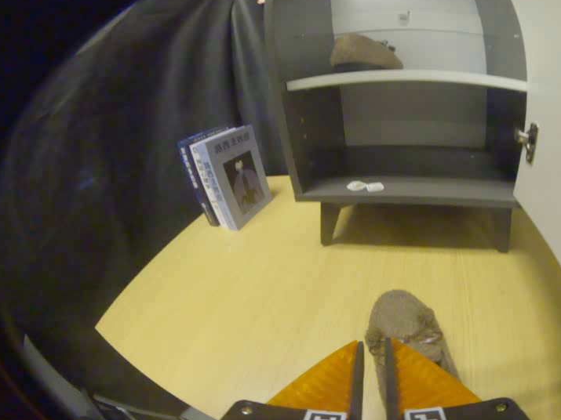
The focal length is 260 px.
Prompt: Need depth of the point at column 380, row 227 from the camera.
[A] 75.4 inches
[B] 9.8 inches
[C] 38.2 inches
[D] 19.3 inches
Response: D

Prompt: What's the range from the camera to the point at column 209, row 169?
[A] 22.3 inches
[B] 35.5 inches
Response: A

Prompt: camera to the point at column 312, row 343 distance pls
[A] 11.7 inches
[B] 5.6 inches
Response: A

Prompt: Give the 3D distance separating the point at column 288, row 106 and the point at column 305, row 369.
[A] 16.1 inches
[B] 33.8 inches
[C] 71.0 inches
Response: A

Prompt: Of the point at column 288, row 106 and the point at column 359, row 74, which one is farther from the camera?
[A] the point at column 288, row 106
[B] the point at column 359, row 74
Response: A

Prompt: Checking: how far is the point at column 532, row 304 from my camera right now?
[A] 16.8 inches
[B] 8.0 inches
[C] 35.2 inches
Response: B

